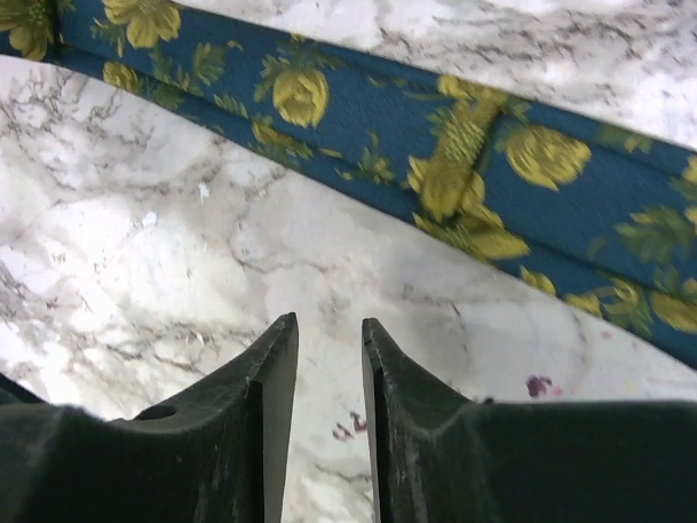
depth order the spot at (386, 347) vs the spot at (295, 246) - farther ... The spot at (295, 246)
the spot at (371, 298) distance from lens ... 189 mm
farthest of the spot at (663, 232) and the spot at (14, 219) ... The spot at (14, 219)
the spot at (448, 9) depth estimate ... 160 mm
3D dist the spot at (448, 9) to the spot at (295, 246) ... 110 mm
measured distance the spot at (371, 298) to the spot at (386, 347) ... 77 mm
